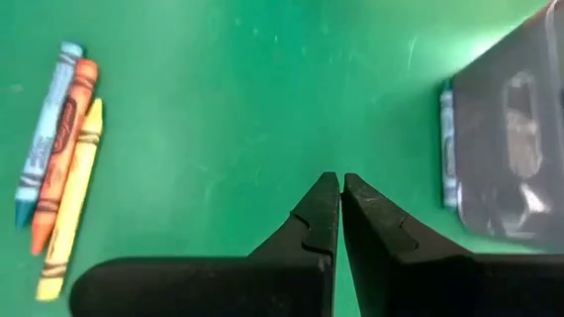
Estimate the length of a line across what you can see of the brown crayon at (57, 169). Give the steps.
Real size ≈ 9.3 cm
Opposite edges: (32, 254), (89, 61)
Size in pixels = √((89 − 32)² + (254 − 61)²) = 201 px
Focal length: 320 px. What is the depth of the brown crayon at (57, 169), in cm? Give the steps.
Distance = focal length × real size ÷ size in pixels = 320 × 9.3 ÷ 201 = 14.8 cm
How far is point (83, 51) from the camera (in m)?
0.169
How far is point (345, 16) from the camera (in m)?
0.225
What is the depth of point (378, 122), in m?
0.215
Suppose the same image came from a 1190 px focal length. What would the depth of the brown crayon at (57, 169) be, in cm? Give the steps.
Distance = focal length × real size ÷ size in pixels = 1190 × 9.3 ÷ 201 = 55.1 cm
